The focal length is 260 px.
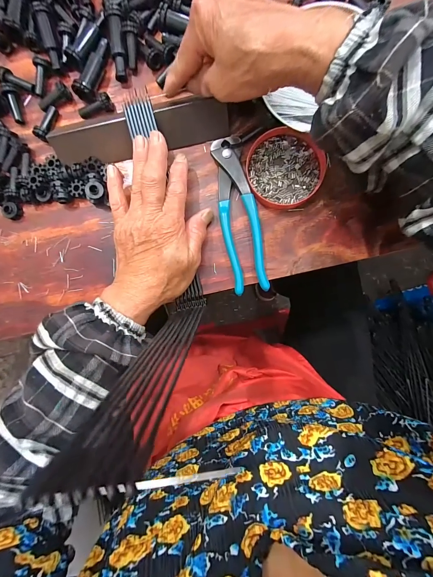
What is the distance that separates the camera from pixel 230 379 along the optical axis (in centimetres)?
45.8

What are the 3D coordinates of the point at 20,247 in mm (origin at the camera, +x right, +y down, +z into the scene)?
(-230, -48, 305)

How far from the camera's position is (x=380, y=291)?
95.5 cm

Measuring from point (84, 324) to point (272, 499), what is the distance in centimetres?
19.3

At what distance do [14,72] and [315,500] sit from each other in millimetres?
504

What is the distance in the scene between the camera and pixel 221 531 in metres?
0.148

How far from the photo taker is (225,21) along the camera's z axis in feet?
0.604

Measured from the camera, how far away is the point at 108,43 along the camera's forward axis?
0.935 feet

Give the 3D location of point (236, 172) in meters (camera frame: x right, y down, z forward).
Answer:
(0.021, -0.121, 0.272)

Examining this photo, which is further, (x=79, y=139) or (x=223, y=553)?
(x=79, y=139)

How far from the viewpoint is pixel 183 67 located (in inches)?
8.97

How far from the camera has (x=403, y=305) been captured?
90.2cm

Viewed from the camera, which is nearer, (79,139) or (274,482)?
(274,482)

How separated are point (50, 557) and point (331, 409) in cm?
23.9

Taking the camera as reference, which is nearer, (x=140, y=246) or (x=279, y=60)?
(x=279, y=60)

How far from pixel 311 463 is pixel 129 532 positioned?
0.128m

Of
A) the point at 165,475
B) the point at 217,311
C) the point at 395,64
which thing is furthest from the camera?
the point at 217,311

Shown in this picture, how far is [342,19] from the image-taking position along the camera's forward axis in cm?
16.3

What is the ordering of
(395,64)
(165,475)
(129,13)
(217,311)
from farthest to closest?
(217,311) > (129,13) > (165,475) > (395,64)

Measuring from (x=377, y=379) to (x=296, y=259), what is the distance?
86.2 centimetres

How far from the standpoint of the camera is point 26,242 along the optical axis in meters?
0.304

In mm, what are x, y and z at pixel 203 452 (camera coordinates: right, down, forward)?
(-11, 140, 223)

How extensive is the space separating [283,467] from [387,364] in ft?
2.986
